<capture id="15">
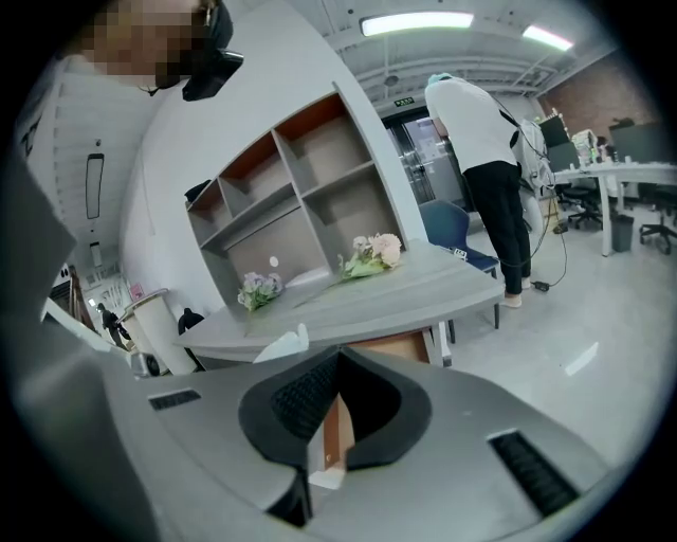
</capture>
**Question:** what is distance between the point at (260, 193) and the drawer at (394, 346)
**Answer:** 75.5 centimetres

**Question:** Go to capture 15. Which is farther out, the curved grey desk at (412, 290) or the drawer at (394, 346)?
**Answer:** the drawer

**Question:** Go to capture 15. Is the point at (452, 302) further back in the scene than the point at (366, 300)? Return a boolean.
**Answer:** false

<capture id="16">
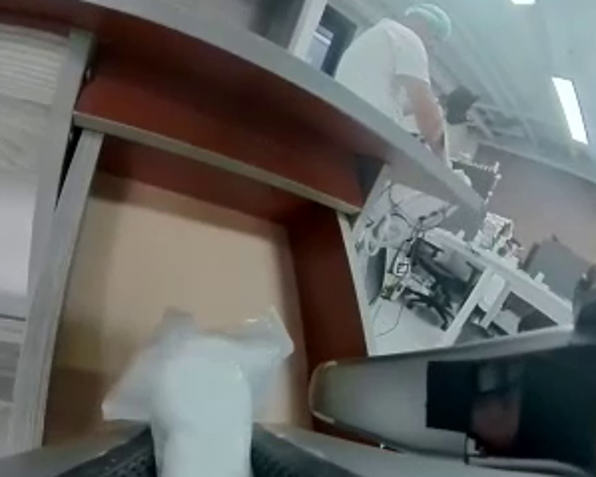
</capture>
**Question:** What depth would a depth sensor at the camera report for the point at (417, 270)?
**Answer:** 313.0 centimetres

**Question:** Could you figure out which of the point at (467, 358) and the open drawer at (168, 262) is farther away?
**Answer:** the open drawer at (168, 262)

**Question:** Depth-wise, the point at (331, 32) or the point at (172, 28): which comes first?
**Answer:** the point at (172, 28)

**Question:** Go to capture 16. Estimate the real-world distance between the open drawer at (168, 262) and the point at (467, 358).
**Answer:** 17.2 centimetres

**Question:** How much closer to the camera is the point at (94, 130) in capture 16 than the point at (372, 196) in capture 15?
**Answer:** 41.4 centimetres

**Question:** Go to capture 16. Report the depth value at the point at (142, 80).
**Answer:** 13.6 centimetres

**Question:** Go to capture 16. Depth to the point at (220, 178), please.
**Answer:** 21.7 centimetres

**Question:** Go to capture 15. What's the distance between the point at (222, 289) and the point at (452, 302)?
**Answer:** 92.5 centimetres

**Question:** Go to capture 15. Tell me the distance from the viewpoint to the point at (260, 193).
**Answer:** 63.1 centimetres

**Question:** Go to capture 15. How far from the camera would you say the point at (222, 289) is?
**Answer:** 71.0 centimetres

